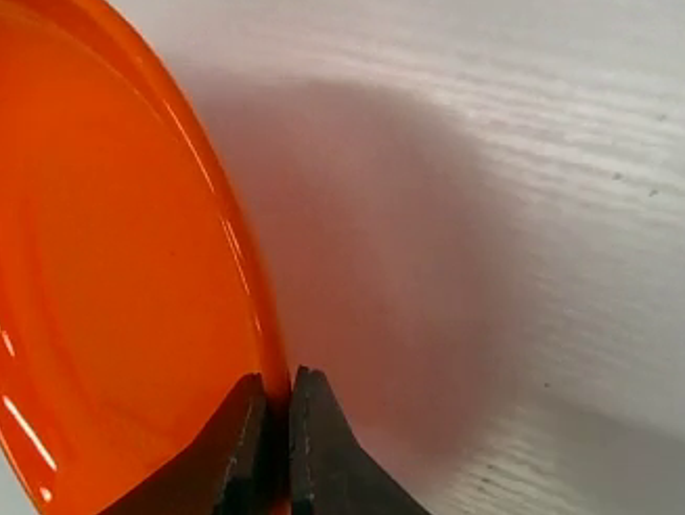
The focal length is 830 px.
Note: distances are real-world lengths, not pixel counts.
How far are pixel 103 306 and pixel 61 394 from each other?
0.033 metres

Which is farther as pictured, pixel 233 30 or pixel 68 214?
pixel 233 30

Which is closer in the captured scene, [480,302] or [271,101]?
[480,302]

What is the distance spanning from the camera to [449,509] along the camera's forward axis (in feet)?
0.658

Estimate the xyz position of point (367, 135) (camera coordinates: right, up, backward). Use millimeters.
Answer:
(6, 31, -210)

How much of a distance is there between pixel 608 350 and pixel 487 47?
0.244ft

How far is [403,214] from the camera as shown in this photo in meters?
0.205

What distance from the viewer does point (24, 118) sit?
0.194 metres

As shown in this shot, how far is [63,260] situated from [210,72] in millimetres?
72

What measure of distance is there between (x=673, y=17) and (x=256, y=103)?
0.105 m

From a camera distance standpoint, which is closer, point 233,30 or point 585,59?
point 585,59

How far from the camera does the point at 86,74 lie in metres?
0.176

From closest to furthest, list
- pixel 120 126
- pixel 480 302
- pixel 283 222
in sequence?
1. pixel 120 126
2. pixel 480 302
3. pixel 283 222

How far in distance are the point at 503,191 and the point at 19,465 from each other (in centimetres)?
14.1

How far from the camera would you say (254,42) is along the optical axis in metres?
0.226

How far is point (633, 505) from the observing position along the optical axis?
18.0 cm

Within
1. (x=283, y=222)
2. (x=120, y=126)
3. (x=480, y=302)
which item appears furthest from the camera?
(x=283, y=222)

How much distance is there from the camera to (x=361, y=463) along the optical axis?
101mm

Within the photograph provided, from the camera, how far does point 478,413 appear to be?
0.196 m

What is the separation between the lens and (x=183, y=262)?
166 mm

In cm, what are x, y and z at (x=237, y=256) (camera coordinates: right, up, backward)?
(-1.8, 0.0, -14.0)

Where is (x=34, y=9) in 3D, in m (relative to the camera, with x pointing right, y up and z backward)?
(-0.066, 0.053, -0.177)
